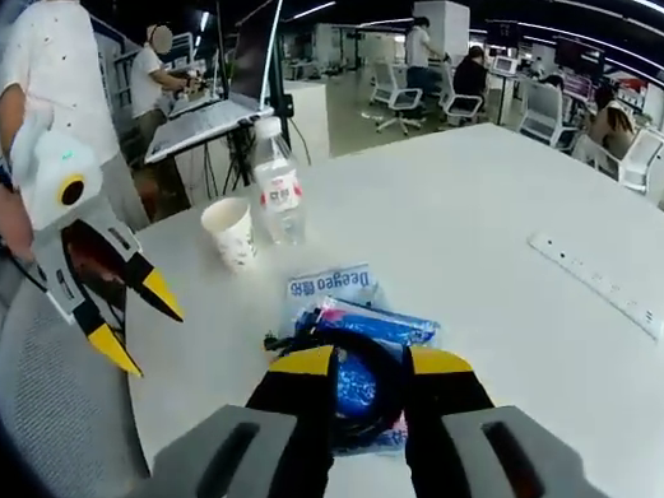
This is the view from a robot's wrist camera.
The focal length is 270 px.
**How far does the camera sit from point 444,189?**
464 mm

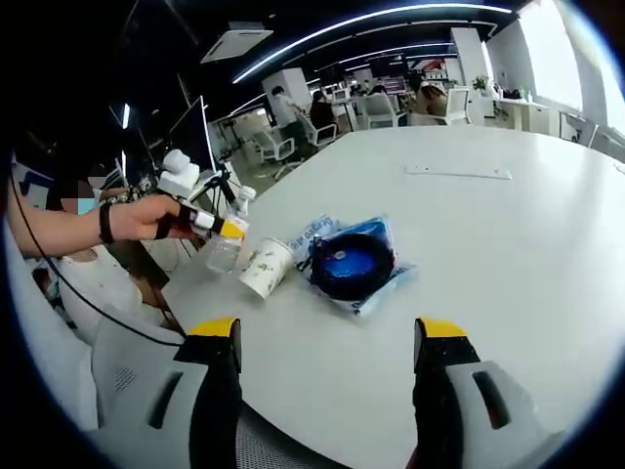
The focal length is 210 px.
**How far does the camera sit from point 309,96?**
4647 mm

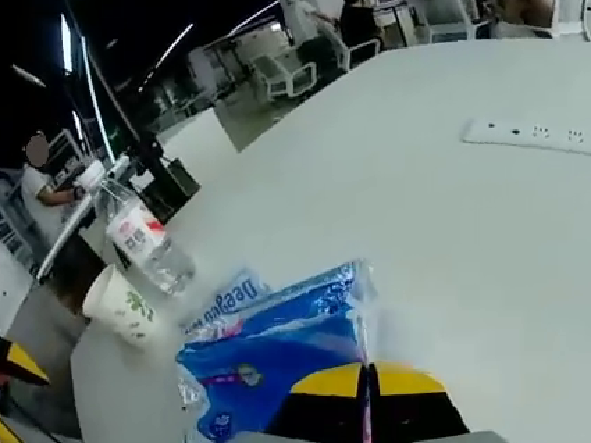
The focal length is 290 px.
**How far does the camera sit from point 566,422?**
68 mm

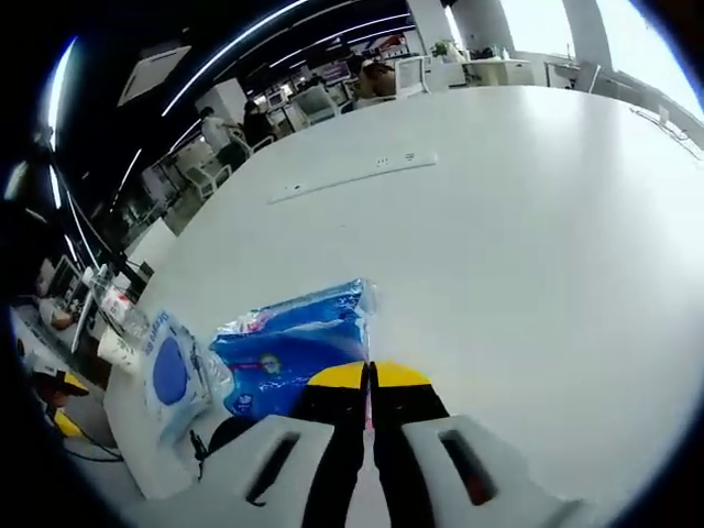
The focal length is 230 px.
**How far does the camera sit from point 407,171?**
293 mm

